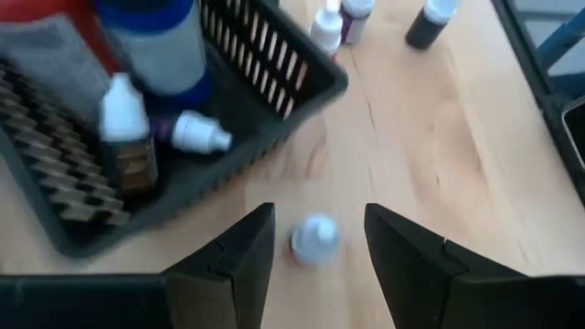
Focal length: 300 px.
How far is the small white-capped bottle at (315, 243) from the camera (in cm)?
13.5
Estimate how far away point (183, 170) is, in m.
0.149
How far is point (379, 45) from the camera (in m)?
0.200
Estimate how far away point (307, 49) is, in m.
0.122
